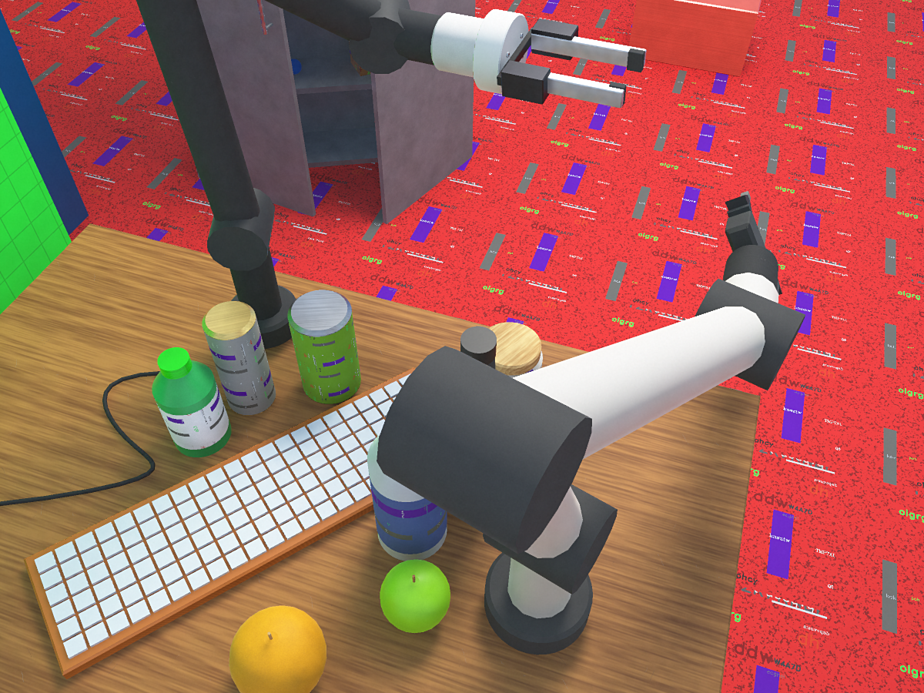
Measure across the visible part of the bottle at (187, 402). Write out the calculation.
Physical span ≈ 6.0 cm
Opposite edges: (161, 414), (218, 389)
Apparent span = √((218 - 161)² + (414 - 389)²) = 62 px
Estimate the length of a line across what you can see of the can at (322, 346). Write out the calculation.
Physical span ≈ 6.4 cm
Opposite edges: (295, 351), (356, 342)
Apparent span = √((356 - 295)² + (351 - 342)²) = 62 px
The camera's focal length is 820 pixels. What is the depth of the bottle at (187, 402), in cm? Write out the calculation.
Depth = focal length · physical span / apparent span = 820 · 6.0 / 62 = 79.4 cm
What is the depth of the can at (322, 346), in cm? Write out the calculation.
Depth = focal length · physical span / apparent span = 820 · 6.4 / 62 = 84.6 cm
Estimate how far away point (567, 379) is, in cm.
45.1
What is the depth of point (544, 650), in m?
0.728
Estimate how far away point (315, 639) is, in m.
0.688
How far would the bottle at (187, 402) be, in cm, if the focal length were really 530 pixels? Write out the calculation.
Depth = focal length · physical span / apparent span = 530 · 6.0 / 62 = 51.3 cm
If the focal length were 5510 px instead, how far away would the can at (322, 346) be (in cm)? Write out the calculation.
Depth = focal length · physical span / apparent span = 5510 · 6.4 / 62 = 568.8 cm
